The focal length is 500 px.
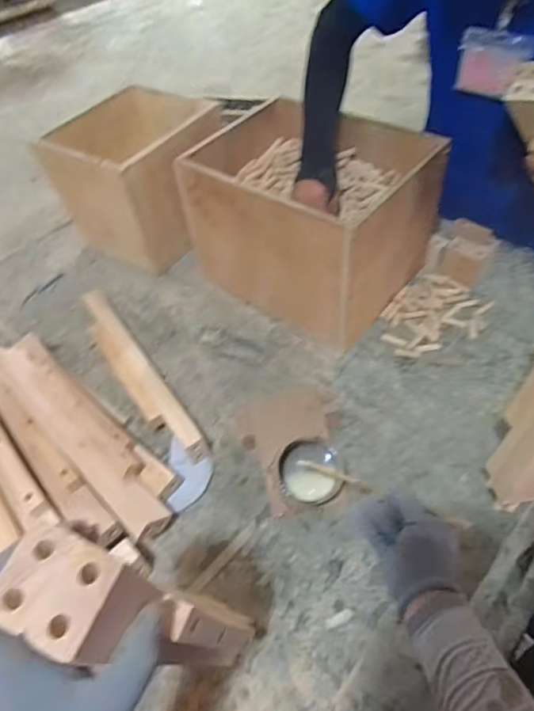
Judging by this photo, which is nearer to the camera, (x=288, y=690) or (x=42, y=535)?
(x=42, y=535)

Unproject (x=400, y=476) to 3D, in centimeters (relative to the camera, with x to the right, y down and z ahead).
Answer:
(17.6, 16.0, 65.5)

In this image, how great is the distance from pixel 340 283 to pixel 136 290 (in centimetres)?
44.5

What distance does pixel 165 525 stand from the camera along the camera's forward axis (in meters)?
0.635

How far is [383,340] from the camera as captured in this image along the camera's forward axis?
0.802 meters

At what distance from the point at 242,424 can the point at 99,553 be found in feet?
1.486

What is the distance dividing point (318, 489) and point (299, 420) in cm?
10.8

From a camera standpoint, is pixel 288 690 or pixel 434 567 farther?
pixel 288 690

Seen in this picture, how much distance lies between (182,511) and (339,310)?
353 mm

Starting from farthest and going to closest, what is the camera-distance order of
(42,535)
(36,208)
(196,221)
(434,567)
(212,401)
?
(36,208) → (196,221) → (212,401) → (434,567) → (42,535)

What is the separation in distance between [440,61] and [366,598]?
82.7 centimetres

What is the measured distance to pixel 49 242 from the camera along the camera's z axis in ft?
3.535

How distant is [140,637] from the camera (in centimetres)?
25.4

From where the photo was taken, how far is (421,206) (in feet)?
2.514

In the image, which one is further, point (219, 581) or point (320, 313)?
point (320, 313)

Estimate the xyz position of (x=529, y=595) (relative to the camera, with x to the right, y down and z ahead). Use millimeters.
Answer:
(538, 492, 1015)

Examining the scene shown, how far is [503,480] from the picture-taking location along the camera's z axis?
1.885ft

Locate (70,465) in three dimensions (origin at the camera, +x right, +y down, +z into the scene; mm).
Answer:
(-253, 141, 636)

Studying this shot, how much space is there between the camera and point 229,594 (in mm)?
583

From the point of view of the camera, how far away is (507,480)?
56.3cm

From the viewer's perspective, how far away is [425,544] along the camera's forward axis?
0.472m

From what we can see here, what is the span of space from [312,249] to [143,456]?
0.364 meters

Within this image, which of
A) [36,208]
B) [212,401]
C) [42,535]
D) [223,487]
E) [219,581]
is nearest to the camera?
[42,535]
